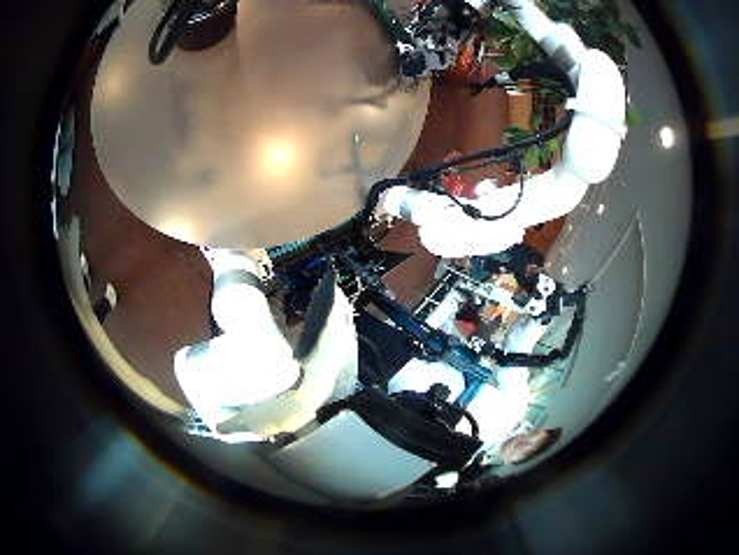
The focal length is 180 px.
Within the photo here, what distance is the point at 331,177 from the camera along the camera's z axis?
1.055ft

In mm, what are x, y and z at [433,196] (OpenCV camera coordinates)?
(163, -190, 392)

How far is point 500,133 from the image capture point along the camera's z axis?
9.439 feet

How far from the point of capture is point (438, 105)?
46.48 inches

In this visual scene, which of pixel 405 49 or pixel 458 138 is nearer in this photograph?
pixel 405 49

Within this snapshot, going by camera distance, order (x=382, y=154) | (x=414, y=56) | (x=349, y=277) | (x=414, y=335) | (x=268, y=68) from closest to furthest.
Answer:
(x=268, y=68)
(x=414, y=56)
(x=382, y=154)
(x=349, y=277)
(x=414, y=335)

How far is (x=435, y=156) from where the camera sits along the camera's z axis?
1617 millimetres

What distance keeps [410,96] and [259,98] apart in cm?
40.4

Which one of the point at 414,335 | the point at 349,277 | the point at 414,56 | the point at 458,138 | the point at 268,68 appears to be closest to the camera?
the point at 268,68

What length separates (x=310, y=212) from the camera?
13.50 inches

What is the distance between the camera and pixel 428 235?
36.4 cm

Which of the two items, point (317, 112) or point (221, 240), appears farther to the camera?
point (221, 240)

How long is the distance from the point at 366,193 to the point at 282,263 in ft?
0.97

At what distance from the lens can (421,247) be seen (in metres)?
2.43

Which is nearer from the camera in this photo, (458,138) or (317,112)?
(317,112)

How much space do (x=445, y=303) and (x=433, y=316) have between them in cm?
35.8

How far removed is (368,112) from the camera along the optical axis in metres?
0.27

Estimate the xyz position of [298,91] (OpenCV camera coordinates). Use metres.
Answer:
(-0.135, -0.299, 0.170)

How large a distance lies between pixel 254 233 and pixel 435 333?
0.78 m

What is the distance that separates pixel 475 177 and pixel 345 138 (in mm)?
3512

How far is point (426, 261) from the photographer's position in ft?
9.10

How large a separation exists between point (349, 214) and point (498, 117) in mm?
5188

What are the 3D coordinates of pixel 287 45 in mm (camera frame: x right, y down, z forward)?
(-157, -356, 92)
